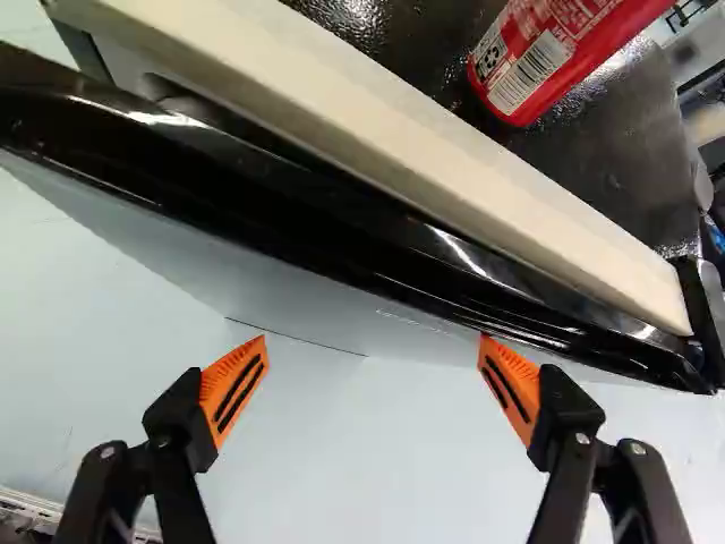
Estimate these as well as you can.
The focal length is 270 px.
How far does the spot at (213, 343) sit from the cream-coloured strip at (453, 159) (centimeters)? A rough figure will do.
About 83 centimeters.
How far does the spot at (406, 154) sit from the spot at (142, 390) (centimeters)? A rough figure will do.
About 89 centimeters.
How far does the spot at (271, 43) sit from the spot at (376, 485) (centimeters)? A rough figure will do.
About 104 centimeters.
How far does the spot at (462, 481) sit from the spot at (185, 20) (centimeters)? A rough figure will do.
About 124 centimeters.
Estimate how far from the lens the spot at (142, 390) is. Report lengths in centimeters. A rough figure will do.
About 69 centimeters.
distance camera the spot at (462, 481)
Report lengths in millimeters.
About 952 millimeters.
